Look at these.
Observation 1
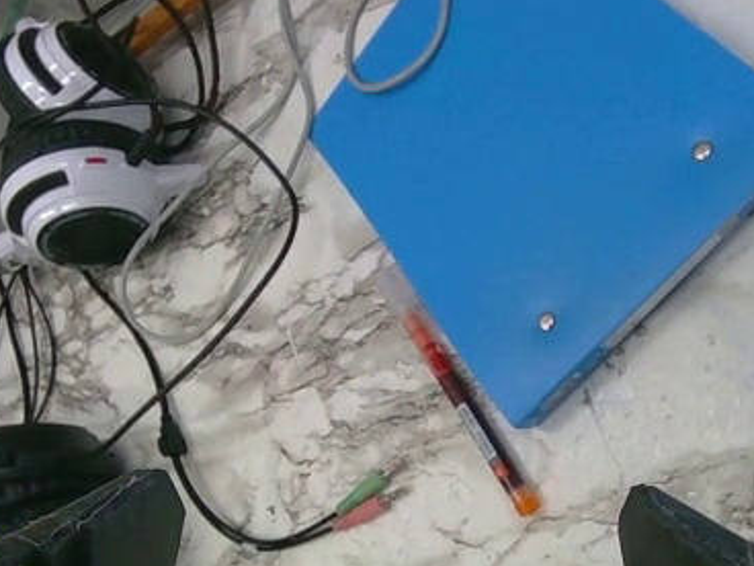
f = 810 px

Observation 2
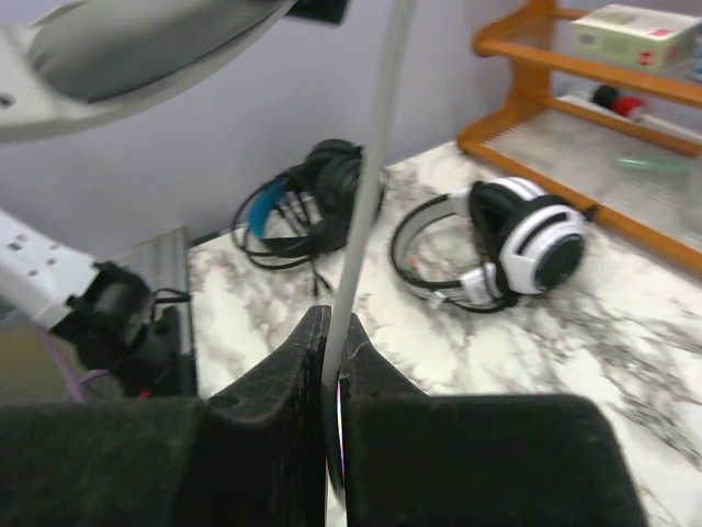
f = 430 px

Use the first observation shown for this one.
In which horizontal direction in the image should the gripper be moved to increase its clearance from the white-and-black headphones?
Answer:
right
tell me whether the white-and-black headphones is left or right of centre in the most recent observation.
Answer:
right
